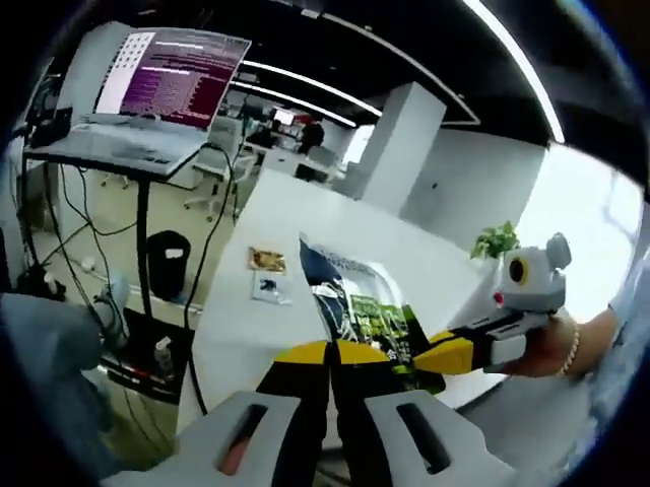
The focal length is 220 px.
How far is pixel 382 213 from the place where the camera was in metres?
1.311

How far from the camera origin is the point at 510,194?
2135mm

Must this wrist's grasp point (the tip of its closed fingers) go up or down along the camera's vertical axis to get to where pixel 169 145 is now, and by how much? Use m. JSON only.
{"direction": "up", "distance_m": 0.206}

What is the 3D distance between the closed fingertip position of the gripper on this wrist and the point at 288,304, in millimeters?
162

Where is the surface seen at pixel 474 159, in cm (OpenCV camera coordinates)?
(243.9, -139.7, 279.7)

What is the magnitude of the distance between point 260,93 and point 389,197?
14.500 feet

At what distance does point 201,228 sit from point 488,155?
4013mm

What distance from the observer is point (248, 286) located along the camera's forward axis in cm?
27.0

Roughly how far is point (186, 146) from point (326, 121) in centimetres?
571.3

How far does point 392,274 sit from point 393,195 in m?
2.947

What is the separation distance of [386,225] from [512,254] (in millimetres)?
865

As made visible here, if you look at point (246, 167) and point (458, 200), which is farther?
point (458, 200)

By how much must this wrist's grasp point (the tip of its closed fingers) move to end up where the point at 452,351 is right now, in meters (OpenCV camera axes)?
(0.095, 0.031, 0.003)

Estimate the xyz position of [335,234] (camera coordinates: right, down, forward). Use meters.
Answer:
(0.018, -0.023, 0.593)

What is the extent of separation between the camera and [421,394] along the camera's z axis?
0.052m

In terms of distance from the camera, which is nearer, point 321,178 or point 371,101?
point 321,178

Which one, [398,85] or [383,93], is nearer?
[398,85]

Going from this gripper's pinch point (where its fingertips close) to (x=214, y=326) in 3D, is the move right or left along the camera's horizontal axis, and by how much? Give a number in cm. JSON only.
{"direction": "left", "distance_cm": 11.8}

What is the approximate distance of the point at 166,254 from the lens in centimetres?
90.6

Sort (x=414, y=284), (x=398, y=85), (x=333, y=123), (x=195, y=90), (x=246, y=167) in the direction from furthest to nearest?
1. (x=333, y=123)
2. (x=398, y=85)
3. (x=246, y=167)
4. (x=414, y=284)
5. (x=195, y=90)

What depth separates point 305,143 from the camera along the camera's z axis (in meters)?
3.787

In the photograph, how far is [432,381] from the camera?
0.426ft

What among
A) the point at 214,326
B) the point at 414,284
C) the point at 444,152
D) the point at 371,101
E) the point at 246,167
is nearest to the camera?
the point at 214,326

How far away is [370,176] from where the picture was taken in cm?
302.5

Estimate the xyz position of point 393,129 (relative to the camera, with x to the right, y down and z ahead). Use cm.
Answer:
(94.2, -166.5, 273.2)

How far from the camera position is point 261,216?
1.622ft

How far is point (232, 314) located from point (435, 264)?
77.3 cm
